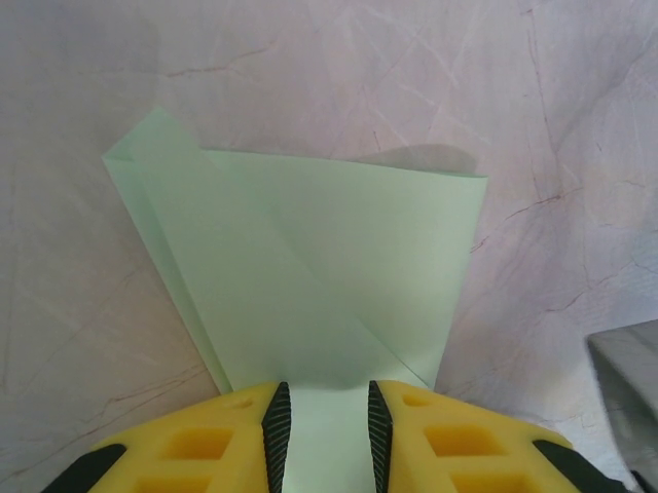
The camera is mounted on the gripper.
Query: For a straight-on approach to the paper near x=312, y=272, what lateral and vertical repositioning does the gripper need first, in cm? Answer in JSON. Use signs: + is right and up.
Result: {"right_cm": -0.3, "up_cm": 3.0}
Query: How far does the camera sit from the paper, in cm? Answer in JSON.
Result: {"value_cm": 8.5}
